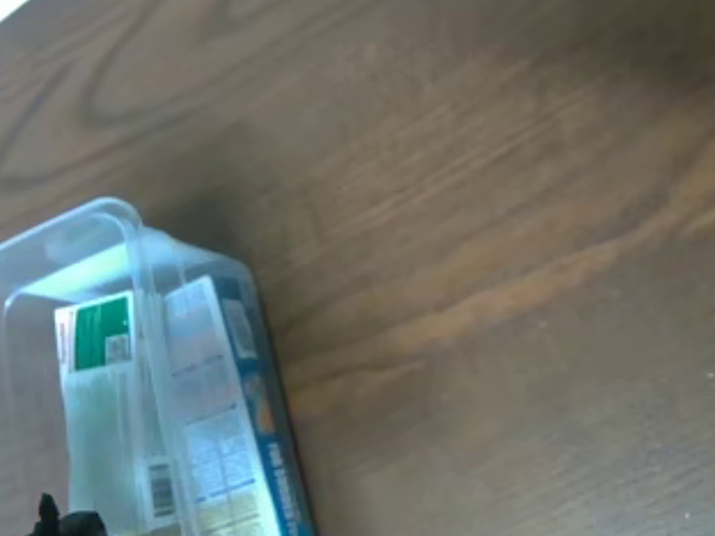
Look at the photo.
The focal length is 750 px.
Report the depth value at the spot at (156, 216).
Answer:
471 mm
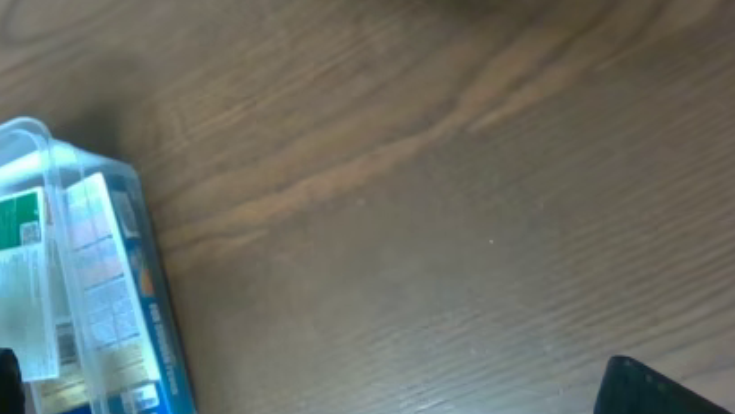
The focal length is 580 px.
Report the depth value at the spot at (700, 291).
Answer:
314 mm
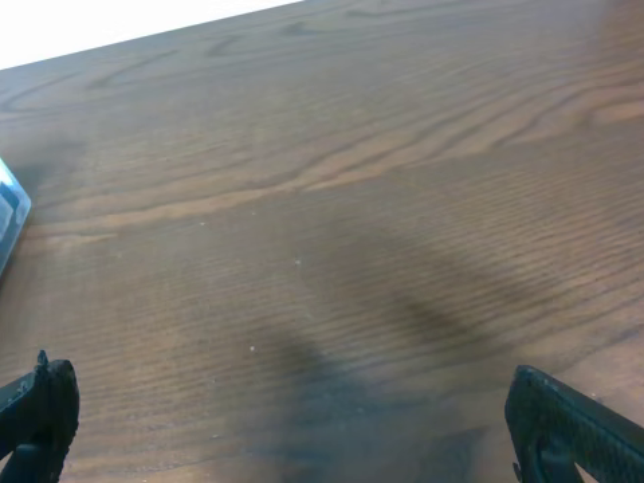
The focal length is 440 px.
Report the depth value at the spot at (185, 235).
Answer:
300 mm
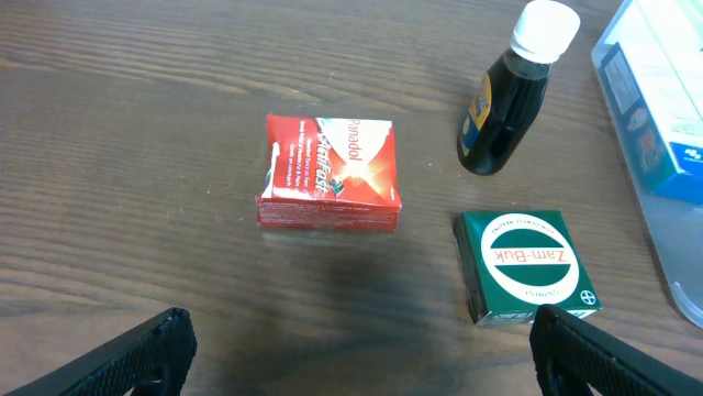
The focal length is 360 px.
Report the depth value at the spot at (35, 282).
Answer:
196 mm
